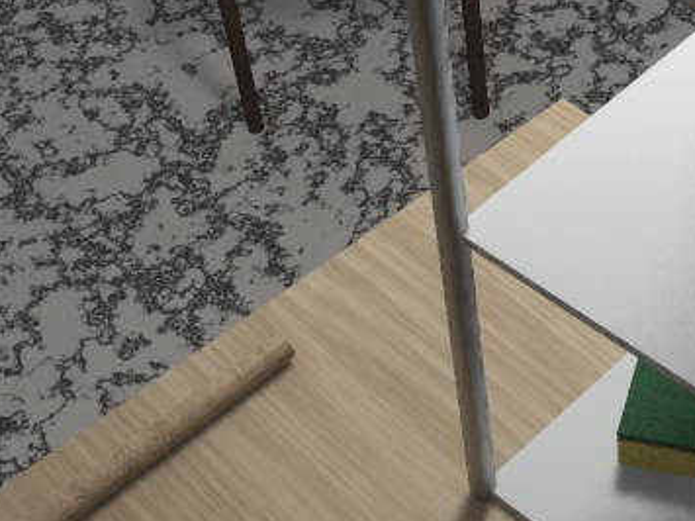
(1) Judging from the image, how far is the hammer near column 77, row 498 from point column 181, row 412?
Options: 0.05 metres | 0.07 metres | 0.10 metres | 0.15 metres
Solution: 0.10 metres
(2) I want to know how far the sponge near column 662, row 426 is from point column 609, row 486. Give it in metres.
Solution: 0.06 metres
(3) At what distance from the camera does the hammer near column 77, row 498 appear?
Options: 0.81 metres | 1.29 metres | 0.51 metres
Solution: 1.29 metres
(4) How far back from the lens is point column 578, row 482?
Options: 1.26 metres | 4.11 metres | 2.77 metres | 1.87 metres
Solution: 1.26 metres
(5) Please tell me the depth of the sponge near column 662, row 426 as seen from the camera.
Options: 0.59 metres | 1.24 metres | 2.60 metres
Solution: 1.24 metres
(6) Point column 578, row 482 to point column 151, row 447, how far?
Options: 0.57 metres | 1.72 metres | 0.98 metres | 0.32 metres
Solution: 0.32 metres
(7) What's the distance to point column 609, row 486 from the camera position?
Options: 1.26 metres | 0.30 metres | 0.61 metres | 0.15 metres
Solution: 1.26 metres
